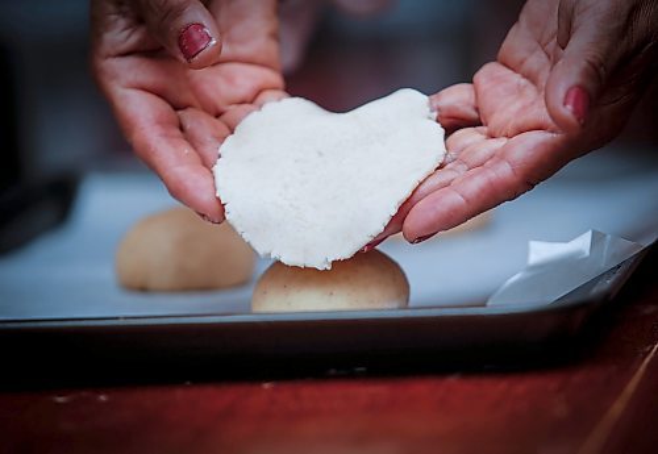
Input: Let me know the length of the round bread dough @ (333, 286). I need it in mm.
Output: about 61 millimeters
Input: How much distance lies between the round bread dough @ (333, 286) and the heart-shaped dough @ (324, 175), point to point? I need it in mm.
Output: about 44 millimeters
Input: What is the distance between the camera and the heart-shaped dough @ (324, 175)? I need it in mm.
Output: about 543 millimeters
